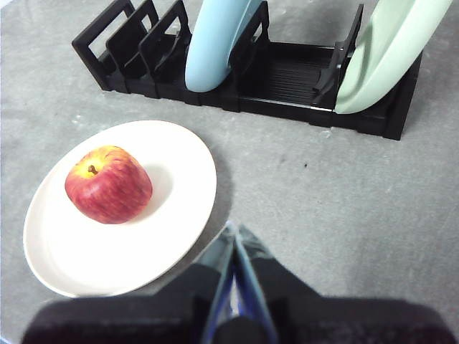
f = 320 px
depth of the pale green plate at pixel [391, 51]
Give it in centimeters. 21.6 centimeters.
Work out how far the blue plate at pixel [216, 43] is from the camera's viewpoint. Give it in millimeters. 283 millimeters.
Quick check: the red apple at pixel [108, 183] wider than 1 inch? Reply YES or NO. YES.
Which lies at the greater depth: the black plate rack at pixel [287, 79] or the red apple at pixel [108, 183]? The black plate rack.
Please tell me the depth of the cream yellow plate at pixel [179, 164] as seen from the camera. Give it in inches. 13.9 inches.
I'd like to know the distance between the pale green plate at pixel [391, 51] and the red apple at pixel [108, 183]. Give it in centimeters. 24.1 centimeters.
